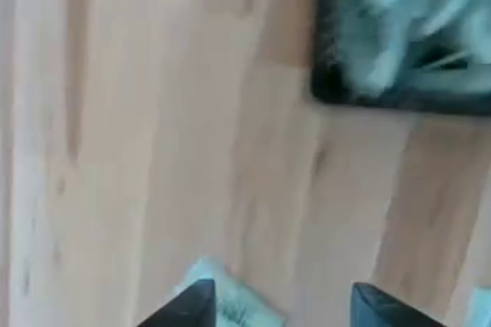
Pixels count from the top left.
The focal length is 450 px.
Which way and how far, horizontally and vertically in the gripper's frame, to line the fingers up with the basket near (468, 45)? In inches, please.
right: 2.9 in, then up: 2.5 in

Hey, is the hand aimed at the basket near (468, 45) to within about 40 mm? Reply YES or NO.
NO

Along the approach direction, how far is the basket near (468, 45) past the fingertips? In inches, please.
3.4 in

